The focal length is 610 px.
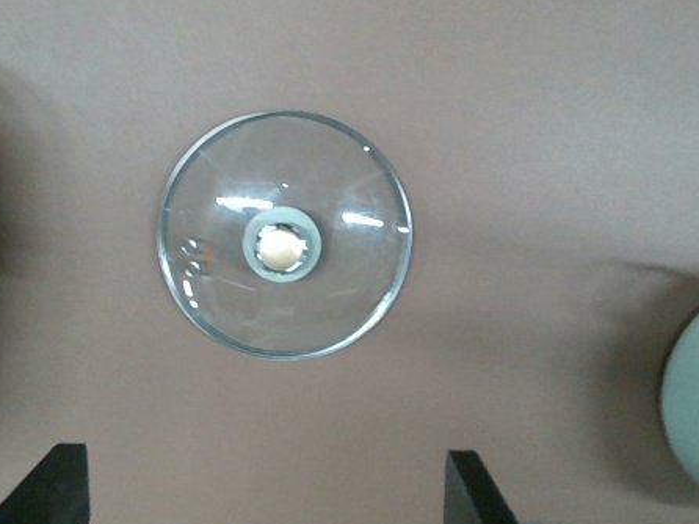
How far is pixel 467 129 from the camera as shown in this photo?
22.73 inches

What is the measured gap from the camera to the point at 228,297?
0.586 m

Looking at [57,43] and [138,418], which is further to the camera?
[138,418]

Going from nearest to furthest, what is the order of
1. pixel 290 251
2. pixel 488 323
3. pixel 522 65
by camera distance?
pixel 290 251
pixel 522 65
pixel 488 323

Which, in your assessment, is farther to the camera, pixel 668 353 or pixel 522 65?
pixel 668 353

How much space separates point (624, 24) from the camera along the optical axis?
0.572 meters

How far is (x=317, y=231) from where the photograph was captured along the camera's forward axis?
551mm

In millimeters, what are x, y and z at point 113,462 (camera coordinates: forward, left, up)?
(607, 242, -205)

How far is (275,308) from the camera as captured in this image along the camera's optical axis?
0.592 meters

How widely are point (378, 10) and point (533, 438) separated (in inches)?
17.66

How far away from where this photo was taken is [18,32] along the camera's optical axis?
52.6 centimetres

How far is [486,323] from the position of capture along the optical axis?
2.009ft

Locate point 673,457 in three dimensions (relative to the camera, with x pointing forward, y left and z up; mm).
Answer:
(653, -334, -202)

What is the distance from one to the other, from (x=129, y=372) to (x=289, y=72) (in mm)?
330

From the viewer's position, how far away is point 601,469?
649 mm

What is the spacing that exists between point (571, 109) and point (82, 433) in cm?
57.5

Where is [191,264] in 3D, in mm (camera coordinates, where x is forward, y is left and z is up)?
(578, 153, -2)

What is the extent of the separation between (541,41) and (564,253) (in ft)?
0.659

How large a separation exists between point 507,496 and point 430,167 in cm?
35.1

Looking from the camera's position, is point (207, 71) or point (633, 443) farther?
point (633, 443)

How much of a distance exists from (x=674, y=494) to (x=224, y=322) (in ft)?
1.647

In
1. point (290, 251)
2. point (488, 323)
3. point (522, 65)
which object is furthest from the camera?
point (488, 323)

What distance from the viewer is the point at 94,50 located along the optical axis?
536 mm
